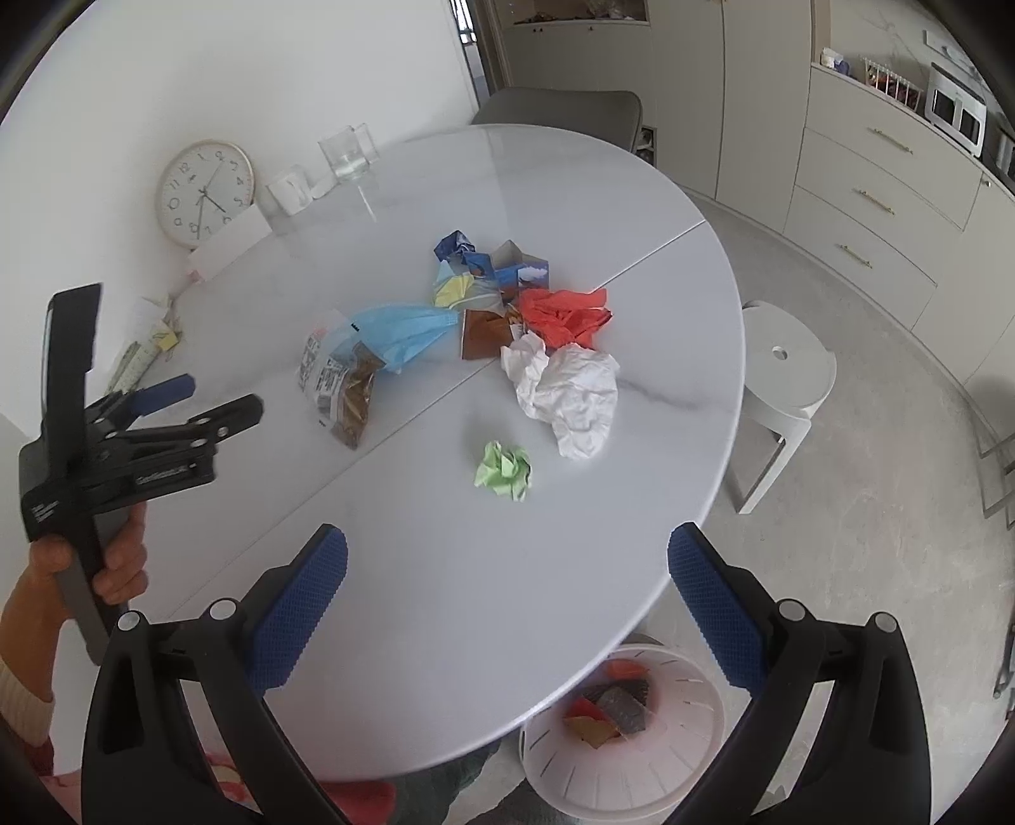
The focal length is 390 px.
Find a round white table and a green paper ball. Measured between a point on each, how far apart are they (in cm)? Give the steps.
Round white table: pixel (445, 603), depth ≈ 24.9 cm
Green paper ball: pixel (505, 473), depth ≈ 27.0 cm
Gap across the image ≈ 10.0 cm
Depth gap = 27.0 - 24.9 = 2.1 cm
Total distance = √(gap across the image² + depth gap²) = √(10.0² + 2.1²) = 10.2 cm
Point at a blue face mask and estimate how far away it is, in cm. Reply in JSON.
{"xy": [406, 330], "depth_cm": 34.7}
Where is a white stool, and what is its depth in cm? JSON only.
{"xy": [787, 362], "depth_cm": 63.7}
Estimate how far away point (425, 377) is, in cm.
35.6
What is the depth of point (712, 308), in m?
0.336
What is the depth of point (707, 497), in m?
0.251
